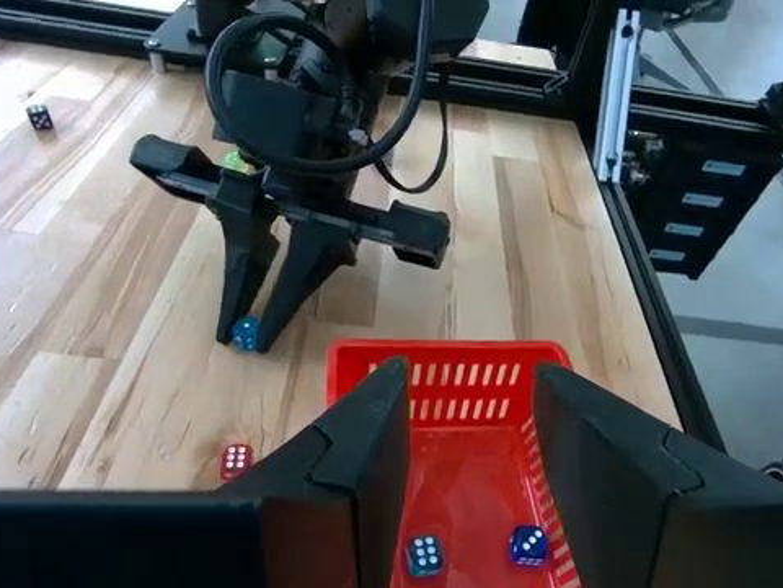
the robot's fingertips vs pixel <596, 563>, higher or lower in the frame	higher
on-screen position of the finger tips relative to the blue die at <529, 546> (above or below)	above
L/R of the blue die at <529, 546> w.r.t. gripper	right
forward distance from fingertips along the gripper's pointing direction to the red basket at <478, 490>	12 centimetres
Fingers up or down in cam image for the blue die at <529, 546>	down
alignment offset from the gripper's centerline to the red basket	right: 2 centimetres / down: 12 centimetres
